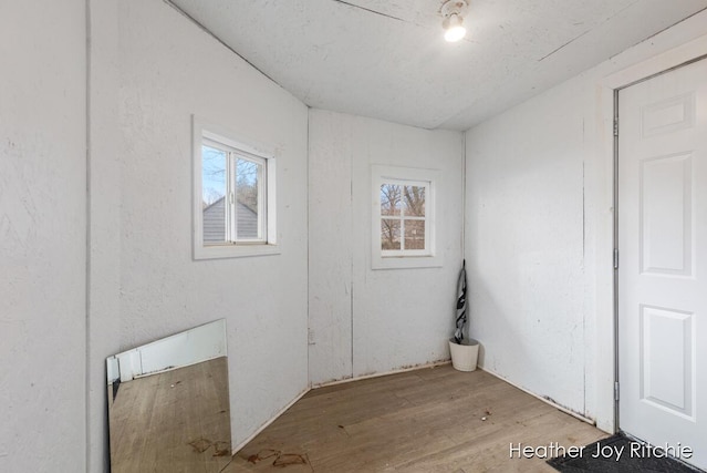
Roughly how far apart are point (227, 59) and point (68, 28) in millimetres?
824

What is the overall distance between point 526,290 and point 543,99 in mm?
1567

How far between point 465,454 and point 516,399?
893 mm

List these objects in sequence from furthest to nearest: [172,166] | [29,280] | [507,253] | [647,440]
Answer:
1. [507,253]
2. [647,440]
3. [172,166]
4. [29,280]

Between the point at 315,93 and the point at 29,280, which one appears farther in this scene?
the point at 315,93

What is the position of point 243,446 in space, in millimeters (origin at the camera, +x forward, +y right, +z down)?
(1810, -672, 1291)

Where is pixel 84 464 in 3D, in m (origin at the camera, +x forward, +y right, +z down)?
(1.09, -0.99, 0.84)

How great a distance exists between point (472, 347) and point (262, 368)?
6.51ft

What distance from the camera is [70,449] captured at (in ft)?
3.39

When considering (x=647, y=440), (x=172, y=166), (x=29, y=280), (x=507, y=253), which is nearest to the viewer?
(x=29, y=280)

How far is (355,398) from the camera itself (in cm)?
240

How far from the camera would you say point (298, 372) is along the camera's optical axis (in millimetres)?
2400

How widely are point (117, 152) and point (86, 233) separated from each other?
35cm

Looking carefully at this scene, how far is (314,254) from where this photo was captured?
2583 millimetres

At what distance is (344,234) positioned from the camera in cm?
269

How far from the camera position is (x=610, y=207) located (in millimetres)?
1919

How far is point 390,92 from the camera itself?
2301 millimetres

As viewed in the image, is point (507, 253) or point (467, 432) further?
point (507, 253)

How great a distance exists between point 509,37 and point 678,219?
1.40 meters

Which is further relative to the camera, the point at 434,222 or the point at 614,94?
the point at 434,222

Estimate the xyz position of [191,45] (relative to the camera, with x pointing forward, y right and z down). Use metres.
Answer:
(1.54, -0.84, -0.99)

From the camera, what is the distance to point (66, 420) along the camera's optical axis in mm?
1025

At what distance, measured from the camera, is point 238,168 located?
1993 mm
